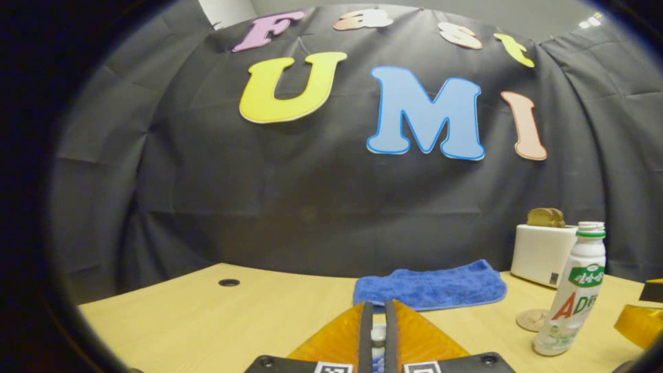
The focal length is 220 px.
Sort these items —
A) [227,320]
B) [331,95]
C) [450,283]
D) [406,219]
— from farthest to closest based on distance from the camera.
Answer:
[331,95] → [406,219] → [450,283] → [227,320]

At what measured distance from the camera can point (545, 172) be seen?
1.639ft

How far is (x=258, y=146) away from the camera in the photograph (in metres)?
0.616

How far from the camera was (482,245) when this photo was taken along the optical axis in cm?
51.0

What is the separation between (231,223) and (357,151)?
43.1cm

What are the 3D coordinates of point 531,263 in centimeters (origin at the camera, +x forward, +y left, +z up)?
(36.1, -49.7, -21.6)

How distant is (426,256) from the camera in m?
0.536

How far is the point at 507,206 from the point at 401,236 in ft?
1.156

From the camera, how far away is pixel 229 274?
548mm

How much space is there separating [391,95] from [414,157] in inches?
8.87

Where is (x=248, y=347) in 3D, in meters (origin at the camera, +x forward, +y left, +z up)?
(0.220, 0.138, -0.246)

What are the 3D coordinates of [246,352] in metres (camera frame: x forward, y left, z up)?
(0.204, 0.138, -0.245)

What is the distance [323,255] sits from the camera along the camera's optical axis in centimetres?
57.7

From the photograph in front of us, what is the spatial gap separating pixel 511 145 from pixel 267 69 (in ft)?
2.839

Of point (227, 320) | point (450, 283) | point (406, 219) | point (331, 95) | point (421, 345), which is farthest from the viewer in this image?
point (331, 95)

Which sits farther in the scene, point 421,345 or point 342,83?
point 342,83

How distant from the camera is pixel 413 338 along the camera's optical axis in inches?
2.95

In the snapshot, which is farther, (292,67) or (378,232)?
(292,67)

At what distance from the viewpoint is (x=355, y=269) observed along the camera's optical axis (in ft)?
1.848

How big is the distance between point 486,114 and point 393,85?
1.042 feet

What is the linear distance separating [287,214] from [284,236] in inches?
2.83

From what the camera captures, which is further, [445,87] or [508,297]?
[445,87]

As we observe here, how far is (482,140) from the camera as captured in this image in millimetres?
549
